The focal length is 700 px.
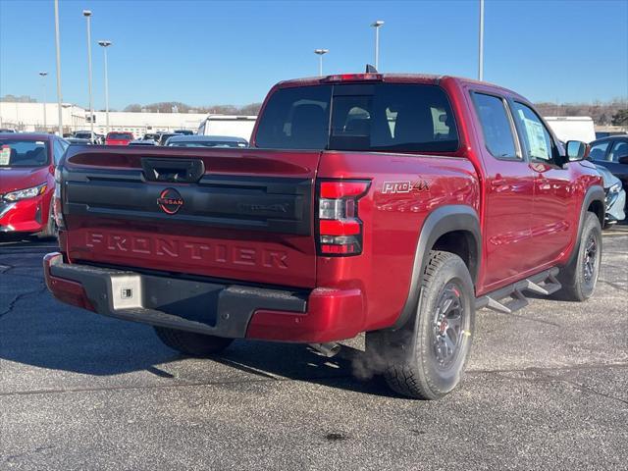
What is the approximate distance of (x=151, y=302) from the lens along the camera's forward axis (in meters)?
3.97

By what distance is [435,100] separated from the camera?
4922 millimetres

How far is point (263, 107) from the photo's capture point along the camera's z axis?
588 centimetres

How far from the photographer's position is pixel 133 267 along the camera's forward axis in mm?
4094

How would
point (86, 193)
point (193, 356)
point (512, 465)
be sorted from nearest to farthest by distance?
1. point (512, 465)
2. point (86, 193)
3. point (193, 356)

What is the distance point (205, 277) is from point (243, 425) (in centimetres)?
88

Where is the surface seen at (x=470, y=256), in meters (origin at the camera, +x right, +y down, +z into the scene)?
(1.05, 0.14, 4.69)

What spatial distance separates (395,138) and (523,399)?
6.50ft

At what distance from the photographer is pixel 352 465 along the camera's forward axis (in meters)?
3.47

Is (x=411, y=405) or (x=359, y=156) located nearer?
(x=359, y=156)

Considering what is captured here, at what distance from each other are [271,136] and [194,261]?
2.22 meters

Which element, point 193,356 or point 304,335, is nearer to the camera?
point 304,335

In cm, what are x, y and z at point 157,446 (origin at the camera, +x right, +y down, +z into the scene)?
(-82, 111, 367)

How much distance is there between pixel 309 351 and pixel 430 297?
1.52 metres

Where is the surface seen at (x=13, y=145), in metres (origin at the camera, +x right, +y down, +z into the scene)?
(-4.54, -1.35, 10.56)

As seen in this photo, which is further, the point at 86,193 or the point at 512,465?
the point at 86,193

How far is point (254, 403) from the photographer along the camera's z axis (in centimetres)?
429

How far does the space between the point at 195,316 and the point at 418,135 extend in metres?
2.12

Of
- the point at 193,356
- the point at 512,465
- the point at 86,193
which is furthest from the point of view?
the point at 193,356

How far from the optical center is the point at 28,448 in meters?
3.62

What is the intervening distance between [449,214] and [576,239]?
3.02 m

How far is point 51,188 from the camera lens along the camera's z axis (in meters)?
9.97

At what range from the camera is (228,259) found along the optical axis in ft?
12.1
